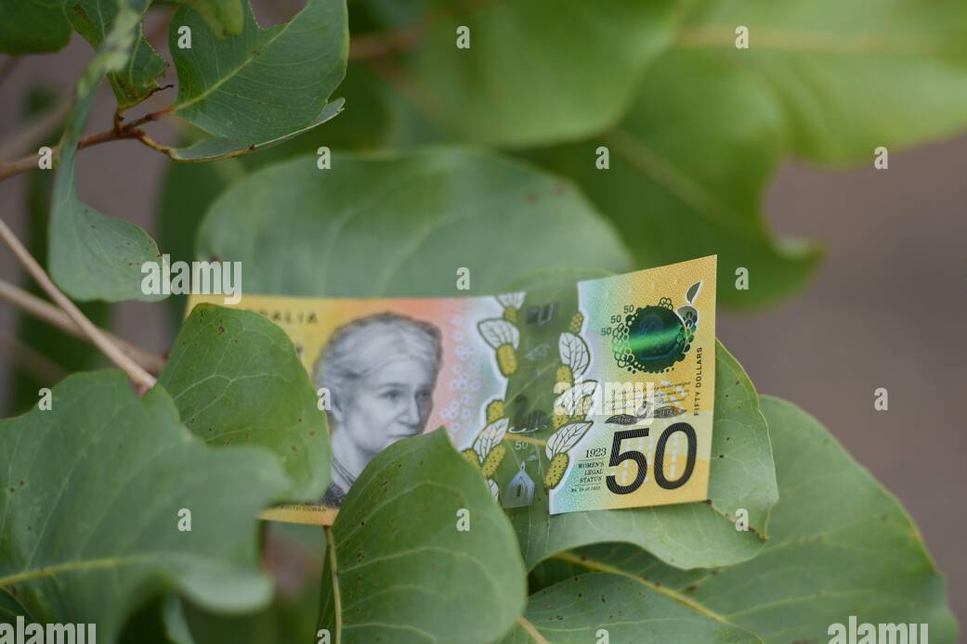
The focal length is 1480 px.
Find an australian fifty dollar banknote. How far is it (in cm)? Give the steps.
Location: (522, 386)
Opposite edges: (189, 307), (711, 393)
Size in the image = √((711 − 189)² + (393 − 307)²) = 529 px
Real size ≈ 14.1 cm
Depth = focal length × real size ÷ size in the image = 1480 × 14.1 ÷ 529 = 39.4 cm
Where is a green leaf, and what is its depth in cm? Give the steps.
Location: (403, 224)
Opposite edges: (201, 227), (607, 224)
Size in the image = √((607 − 201)² + (227 − 224)²) = 406 px
Real size ≈ 13.2 cm
Depth = focal length × real size ÷ size in the image = 1480 × 13.2 ÷ 406 = 48.1 cm
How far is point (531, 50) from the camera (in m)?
0.534
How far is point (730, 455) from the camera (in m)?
0.382
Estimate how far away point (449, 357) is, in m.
0.415
